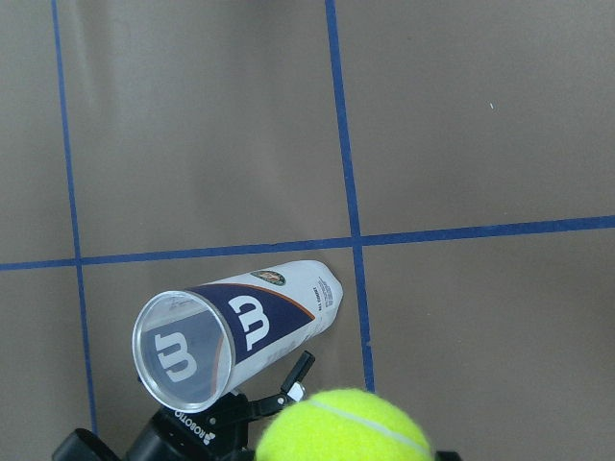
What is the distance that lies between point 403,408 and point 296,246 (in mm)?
194

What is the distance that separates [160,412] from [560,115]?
412 mm

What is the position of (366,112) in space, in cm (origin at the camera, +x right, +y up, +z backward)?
(5.8, 11.5, -43.7)

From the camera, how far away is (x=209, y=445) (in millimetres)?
347

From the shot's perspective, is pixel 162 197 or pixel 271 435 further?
pixel 162 197

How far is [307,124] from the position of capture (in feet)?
1.520

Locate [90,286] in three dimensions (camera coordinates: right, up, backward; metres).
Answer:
(-0.296, -0.079, -0.604)

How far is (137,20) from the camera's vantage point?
550mm

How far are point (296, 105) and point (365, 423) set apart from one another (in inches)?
14.95

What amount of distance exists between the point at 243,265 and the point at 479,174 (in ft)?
0.874

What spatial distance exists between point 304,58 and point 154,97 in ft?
0.667

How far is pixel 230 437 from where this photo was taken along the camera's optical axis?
1.146 ft

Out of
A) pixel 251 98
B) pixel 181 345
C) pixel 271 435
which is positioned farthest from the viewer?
pixel 251 98

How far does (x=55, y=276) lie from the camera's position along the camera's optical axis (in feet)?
2.072

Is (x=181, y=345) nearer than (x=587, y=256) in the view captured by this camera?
Yes

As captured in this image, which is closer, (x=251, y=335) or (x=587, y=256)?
(x=251, y=335)

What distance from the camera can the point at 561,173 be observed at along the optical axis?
37.2 cm

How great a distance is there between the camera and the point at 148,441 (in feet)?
1.120

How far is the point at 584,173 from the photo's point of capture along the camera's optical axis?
36.5 centimetres

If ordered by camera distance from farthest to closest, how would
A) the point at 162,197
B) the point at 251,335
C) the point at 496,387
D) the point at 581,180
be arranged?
the point at 162,197
the point at 496,387
the point at 581,180
the point at 251,335

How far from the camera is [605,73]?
0.355 metres

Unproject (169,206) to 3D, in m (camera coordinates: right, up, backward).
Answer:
(-0.169, 0.027, -0.543)

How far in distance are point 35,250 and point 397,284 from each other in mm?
532
